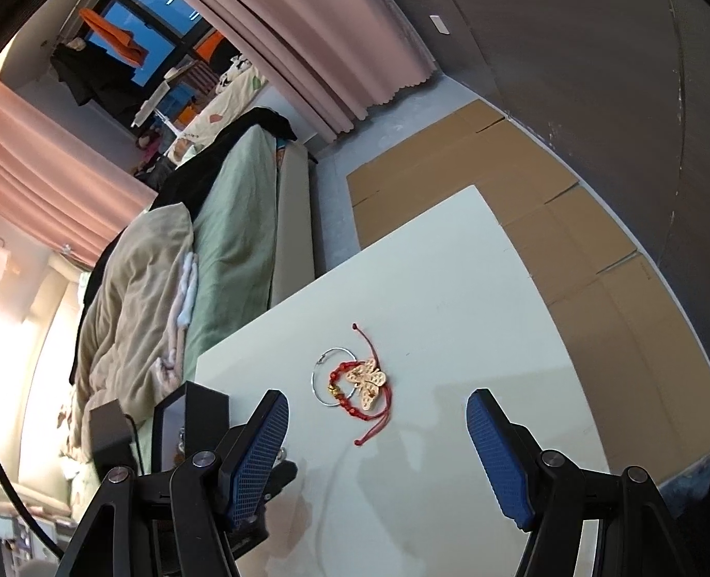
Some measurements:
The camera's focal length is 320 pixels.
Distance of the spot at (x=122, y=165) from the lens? The spot at (x=122, y=165) sits about 181.3 cm away.
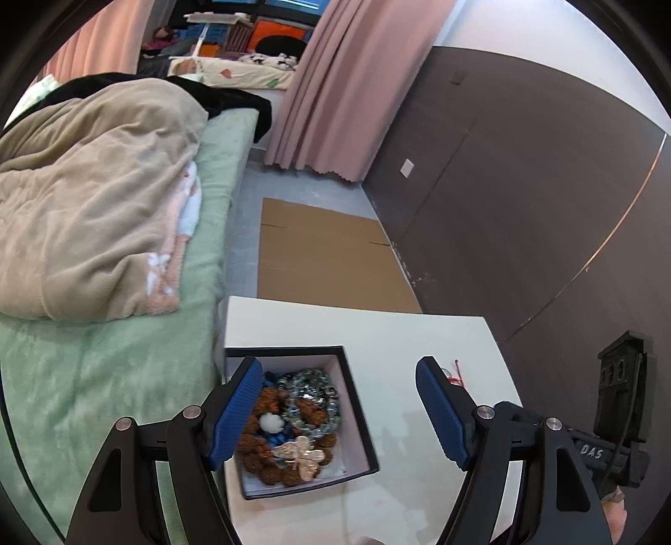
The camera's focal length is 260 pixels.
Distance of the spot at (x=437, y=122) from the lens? The spot at (x=437, y=122) sits about 103.8 cm away.
